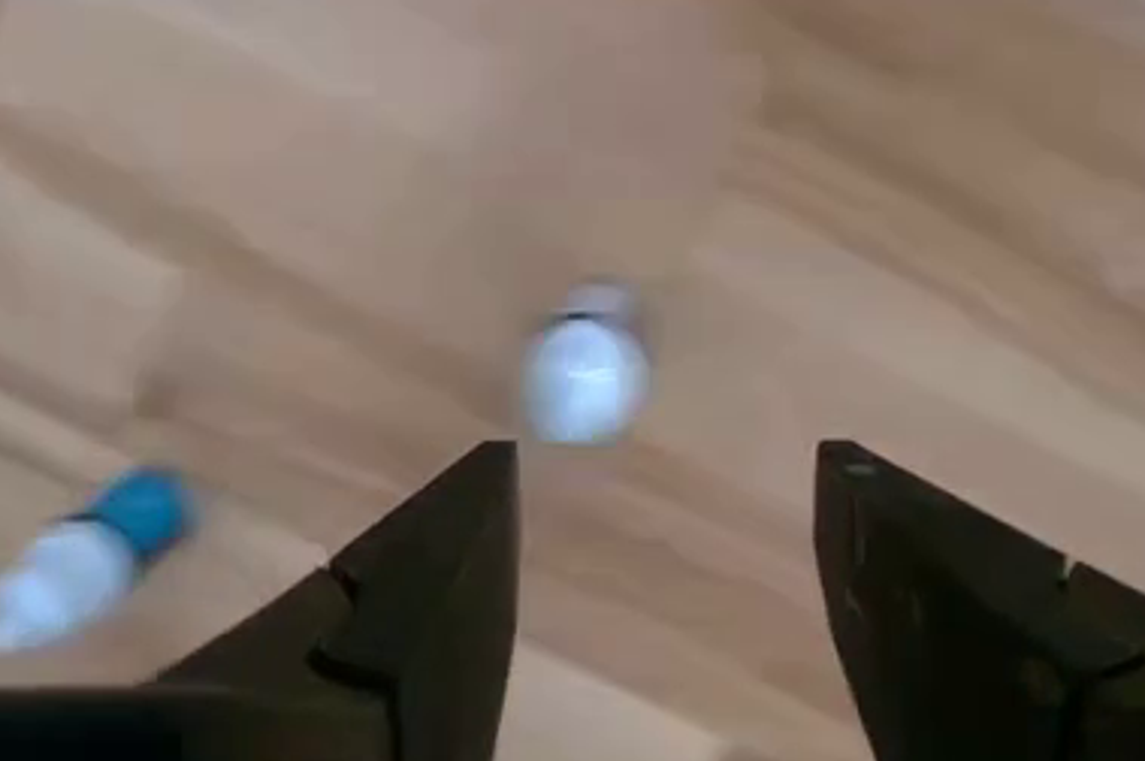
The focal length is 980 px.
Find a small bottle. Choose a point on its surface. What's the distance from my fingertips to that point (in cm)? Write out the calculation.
Where the fingertips would meet: at (678, 481), depth ≈ 10.9 cm
Small bottle: at (95, 551), depth ≈ 17.8 cm
Ahead = object depth − fingertip depth = 17.8 − 10.9 = 6.9 cm
Right of the fingertips ≈ -10.0 cm
Down from the fingertips ≈ 2.5 cm
Distance = √(ahead² + right² + down²) = √(6.9² + (-10.0)² + 2.5²) = 12.4 cm
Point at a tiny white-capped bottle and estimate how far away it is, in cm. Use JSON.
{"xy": [584, 378], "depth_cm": 14.9}
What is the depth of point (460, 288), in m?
0.18
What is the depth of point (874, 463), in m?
0.10
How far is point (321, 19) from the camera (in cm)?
17.3
